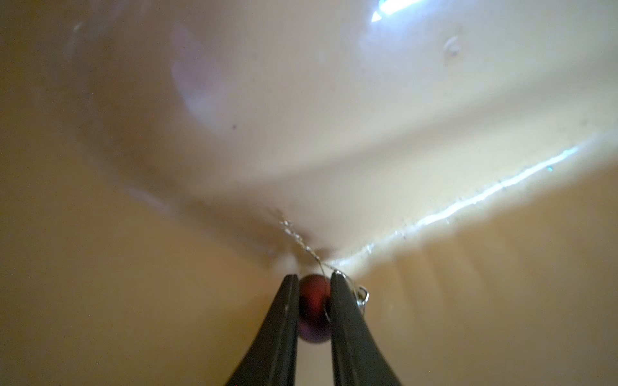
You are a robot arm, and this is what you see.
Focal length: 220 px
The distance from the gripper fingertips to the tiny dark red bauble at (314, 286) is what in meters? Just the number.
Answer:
0.019
